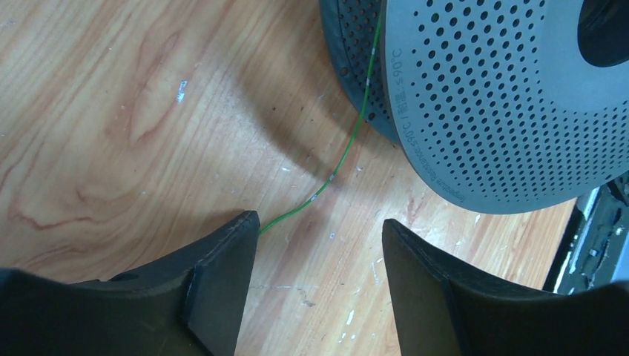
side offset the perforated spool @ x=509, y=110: right: 3 inches
